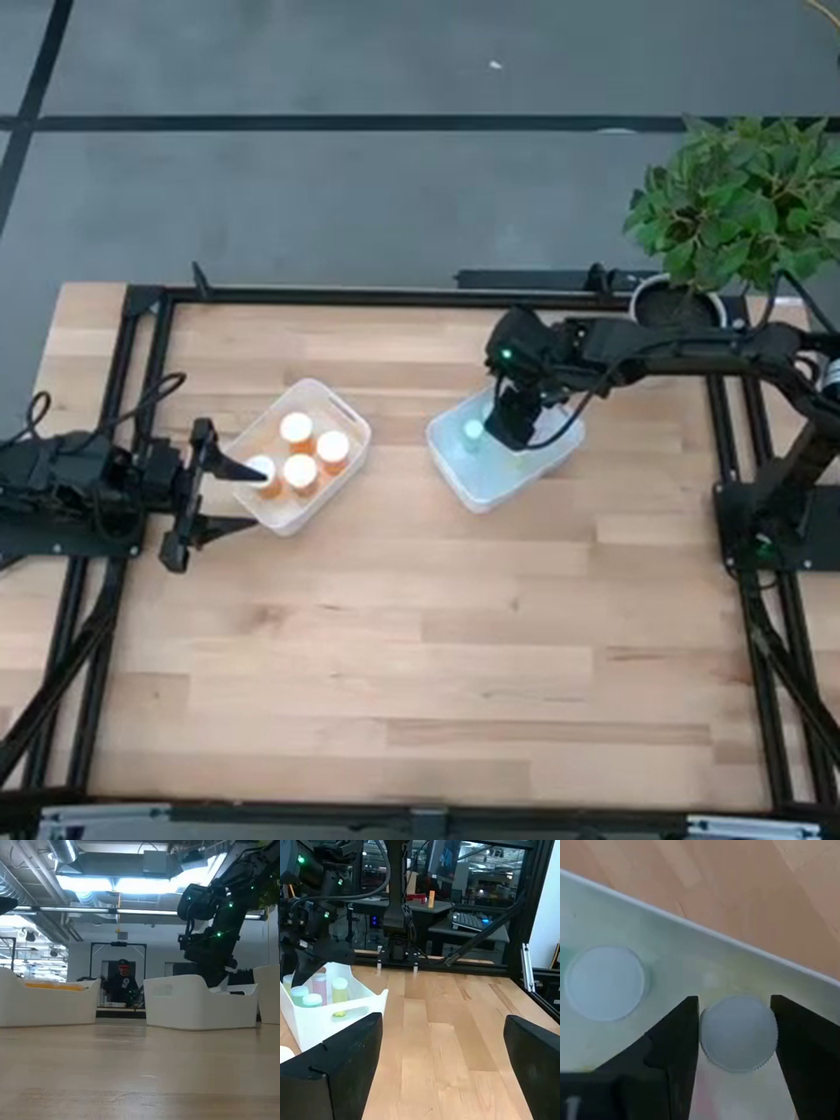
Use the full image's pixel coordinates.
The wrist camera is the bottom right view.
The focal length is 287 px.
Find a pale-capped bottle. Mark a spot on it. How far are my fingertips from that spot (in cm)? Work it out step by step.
Where the fingertips would meet: at (736, 1010), depth ≈ 10.9 cm
Pale-capped bottle: at (736, 1034), depth ≈ 9.3 cm
Ahead = object depth - fingertip depth = 9.3 - 10.9 = -1.6 cm
Right of the fingertips ≈ -0.2 cm
Down from the fingertips ≈ 0.5 cm
Straight-line distance = sqrt(ahead^2 + right^2 + down^2) = sqrt((-1.6)^2 + (-0.2)^2 + 0.5^2) = 1.7 cm
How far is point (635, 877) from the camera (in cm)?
16.0
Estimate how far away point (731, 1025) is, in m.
0.093
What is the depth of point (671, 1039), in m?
0.072
